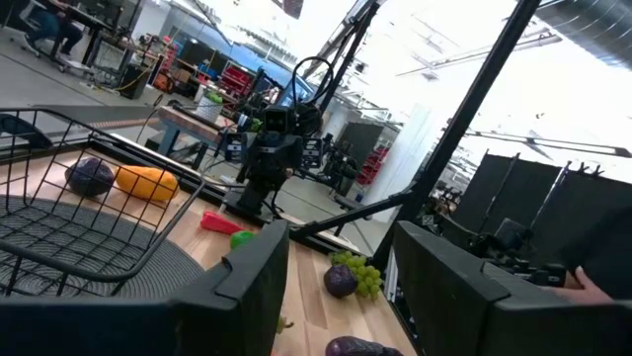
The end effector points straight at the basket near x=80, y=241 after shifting 30 cm to the left and 15 cm down.
